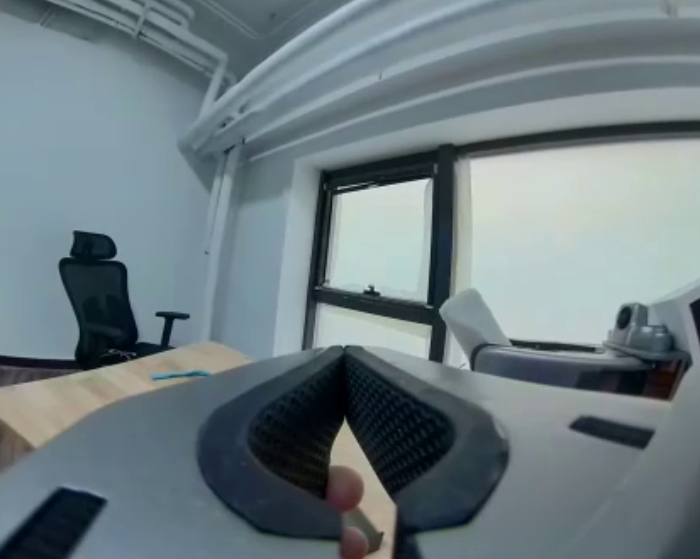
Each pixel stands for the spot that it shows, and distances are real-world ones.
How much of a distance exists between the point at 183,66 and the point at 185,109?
0.441 m

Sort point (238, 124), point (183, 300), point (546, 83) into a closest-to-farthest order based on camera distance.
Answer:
1. point (546, 83)
2. point (238, 124)
3. point (183, 300)

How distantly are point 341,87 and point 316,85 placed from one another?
0.429 ft

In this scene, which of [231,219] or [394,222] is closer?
[394,222]

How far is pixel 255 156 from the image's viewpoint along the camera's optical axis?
1853 mm

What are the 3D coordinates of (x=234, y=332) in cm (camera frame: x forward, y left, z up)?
(190.0, 88.1, -43.7)

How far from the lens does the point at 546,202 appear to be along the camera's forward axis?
1009mm

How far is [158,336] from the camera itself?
187.3 centimetres

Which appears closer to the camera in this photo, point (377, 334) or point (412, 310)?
point (412, 310)

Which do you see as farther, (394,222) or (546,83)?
(394,222)

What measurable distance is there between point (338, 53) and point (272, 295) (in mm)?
1437

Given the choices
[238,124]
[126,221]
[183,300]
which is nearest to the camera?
[238,124]

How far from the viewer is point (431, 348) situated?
1249 mm

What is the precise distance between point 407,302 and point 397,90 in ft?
3.668

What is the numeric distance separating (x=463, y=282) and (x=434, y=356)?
39.2 cm

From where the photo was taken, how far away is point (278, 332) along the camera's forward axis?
1610 mm

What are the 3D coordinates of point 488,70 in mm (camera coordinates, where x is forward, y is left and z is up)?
(801, -629, 871)

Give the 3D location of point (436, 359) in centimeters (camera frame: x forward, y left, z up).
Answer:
(123.1, -41.7, -39.9)

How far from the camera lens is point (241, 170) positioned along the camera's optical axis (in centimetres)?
191.7

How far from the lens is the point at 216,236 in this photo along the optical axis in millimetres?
1768

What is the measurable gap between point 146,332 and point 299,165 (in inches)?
72.45

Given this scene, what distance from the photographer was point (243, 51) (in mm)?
1771

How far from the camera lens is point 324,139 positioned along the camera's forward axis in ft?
4.568
